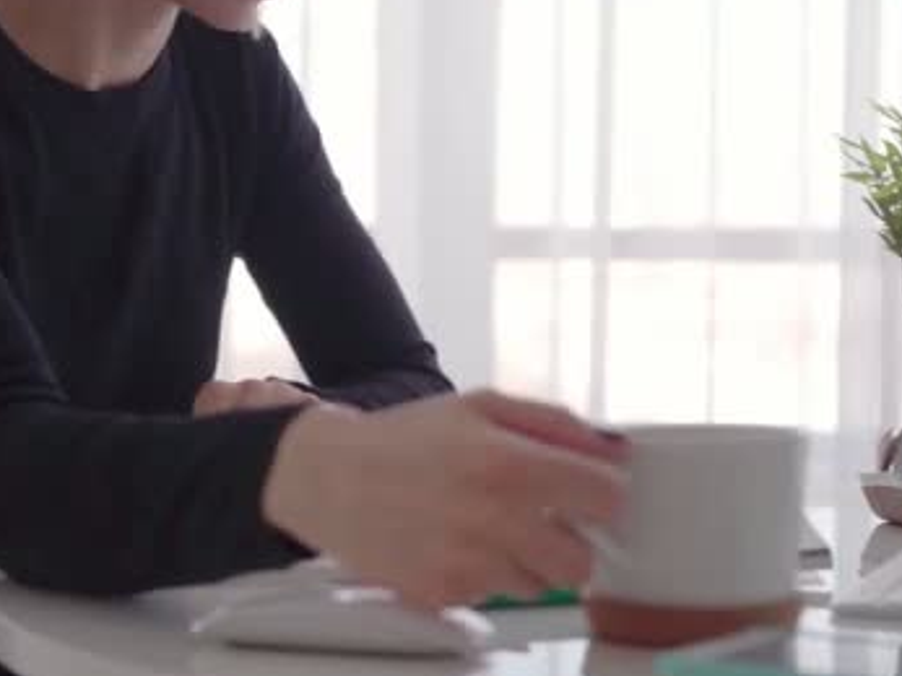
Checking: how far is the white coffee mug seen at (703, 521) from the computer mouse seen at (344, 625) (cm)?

13.8 centimeters

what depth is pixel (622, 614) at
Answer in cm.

118.4 centimeters

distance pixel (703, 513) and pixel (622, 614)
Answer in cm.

5.9 centimeters

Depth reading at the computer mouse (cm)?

114.4 centimeters

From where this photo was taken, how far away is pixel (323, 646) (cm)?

115.0 centimeters

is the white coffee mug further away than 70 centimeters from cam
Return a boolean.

True

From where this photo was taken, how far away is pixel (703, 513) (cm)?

115.3 centimeters

